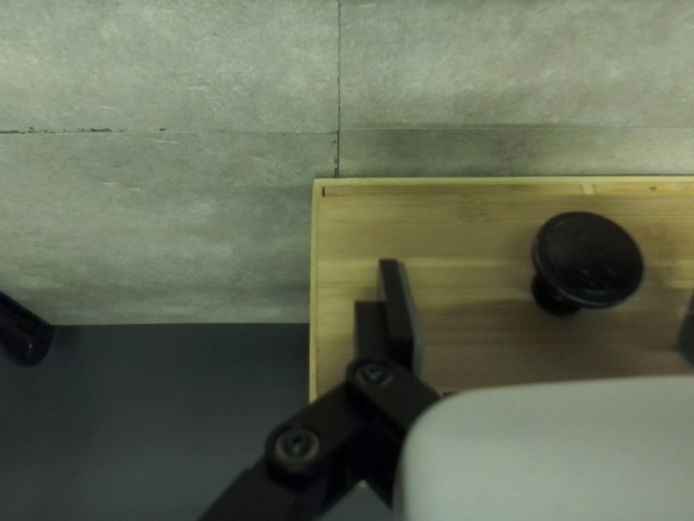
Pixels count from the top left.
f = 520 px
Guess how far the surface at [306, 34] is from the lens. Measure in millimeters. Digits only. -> 220
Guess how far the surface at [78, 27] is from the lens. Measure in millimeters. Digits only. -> 215
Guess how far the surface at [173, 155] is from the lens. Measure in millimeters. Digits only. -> 292
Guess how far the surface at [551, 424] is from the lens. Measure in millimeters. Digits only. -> 75
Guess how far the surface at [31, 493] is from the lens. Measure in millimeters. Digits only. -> 502
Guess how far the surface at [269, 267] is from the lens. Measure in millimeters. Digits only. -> 426
